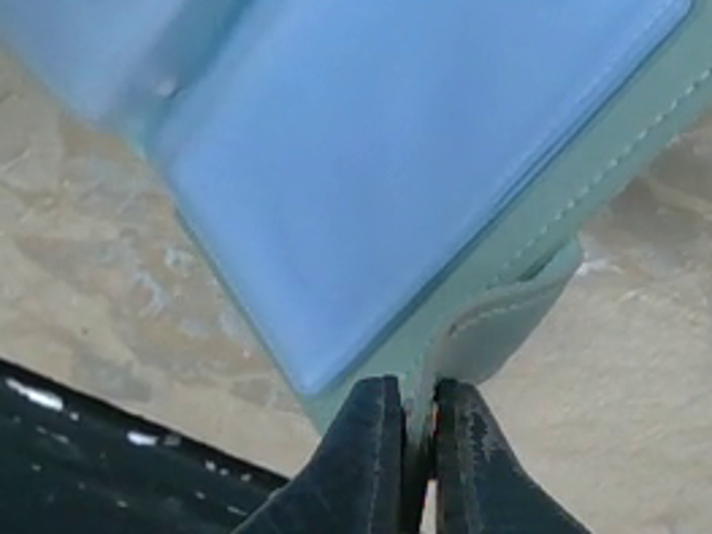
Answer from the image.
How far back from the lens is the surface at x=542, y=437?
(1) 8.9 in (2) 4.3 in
1
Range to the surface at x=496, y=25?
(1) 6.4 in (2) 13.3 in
1
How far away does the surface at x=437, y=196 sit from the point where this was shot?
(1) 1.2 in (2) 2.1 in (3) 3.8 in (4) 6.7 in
4
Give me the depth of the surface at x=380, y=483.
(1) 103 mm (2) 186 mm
1
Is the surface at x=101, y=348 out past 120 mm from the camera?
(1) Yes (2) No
1
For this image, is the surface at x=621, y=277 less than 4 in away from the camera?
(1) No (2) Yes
1
